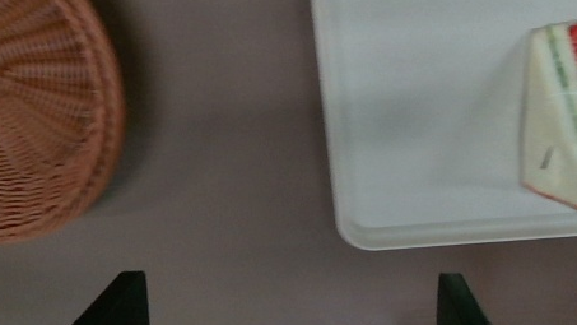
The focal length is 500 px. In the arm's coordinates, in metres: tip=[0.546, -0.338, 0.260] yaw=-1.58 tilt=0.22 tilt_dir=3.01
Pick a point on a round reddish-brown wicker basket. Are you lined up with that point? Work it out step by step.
Round reddish-brown wicker basket: pixel (22, 94)
Going straight down, the gripper lands at: (324, 69)
Gap right in the image ≈ -0.248 m
Gap up in the image ≈ -0.019 m
Image right, in the arm's axes = (cos(yaw), sin(yaw)) = (cos(-1.58), sin(-1.58)) = (-0.009, -1.000)
Image up, in the arm's axes = (-sin(yaw), cos(yaw)) = (1.000, -0.009)
Move = gap right · image right + gap up · image up = -0.248 · (-0.009, -1.000) + (-0.019) · (1.000, -0.009) = (-0.017, 0.248) m
Target = tip + move = (0.546, -0.338) + (-0.017, 0.248) = (0.529, -0.090) m
Distance to move = √((-0.017)² + 0.248²) = 0.249 m
Lined up (within 0.02 m)? 0.249 ≥ 0.02, so no
